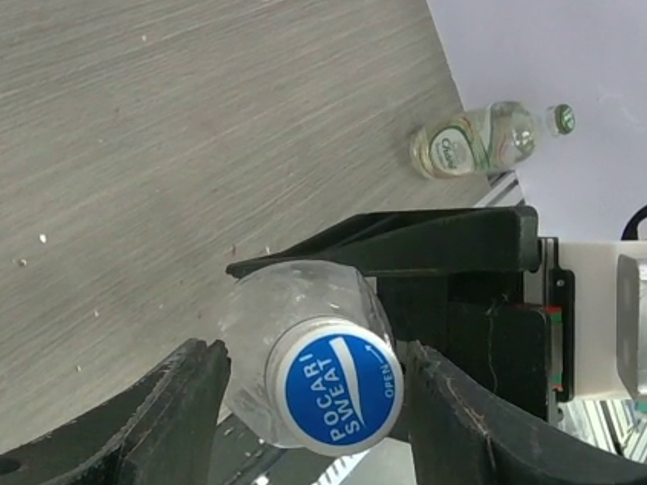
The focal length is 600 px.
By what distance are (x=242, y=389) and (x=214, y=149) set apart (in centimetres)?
35.8

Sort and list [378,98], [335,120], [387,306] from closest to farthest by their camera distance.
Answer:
[387,306], [335,120], [378,98]

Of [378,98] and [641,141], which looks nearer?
[378,98]

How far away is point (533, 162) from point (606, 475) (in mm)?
763

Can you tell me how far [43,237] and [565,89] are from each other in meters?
0.58

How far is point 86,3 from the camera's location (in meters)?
0.44

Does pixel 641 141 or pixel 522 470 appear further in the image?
pixel 641 141

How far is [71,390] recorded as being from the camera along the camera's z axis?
40.0cm

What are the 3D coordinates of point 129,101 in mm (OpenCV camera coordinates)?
(-144, -104, 451)

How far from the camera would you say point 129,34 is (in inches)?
17.98

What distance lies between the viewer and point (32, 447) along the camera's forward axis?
80mm

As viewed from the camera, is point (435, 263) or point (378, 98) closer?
point (435, 263)

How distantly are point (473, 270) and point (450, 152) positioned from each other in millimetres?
423

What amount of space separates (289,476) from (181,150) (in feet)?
0.95

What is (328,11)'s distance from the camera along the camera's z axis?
23.63 inches

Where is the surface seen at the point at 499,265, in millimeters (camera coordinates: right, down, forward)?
(62, 8, 211)

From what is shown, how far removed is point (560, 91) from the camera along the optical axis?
0.70m

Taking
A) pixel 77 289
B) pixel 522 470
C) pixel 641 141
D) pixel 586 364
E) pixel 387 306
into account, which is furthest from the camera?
pixel 641 141

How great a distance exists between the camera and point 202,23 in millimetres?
501

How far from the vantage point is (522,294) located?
0.743ft

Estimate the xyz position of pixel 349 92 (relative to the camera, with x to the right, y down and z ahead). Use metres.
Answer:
(0.026, -0.149, 0.610)

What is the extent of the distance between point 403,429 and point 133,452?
0.17 metres

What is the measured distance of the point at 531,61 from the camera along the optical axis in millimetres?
710
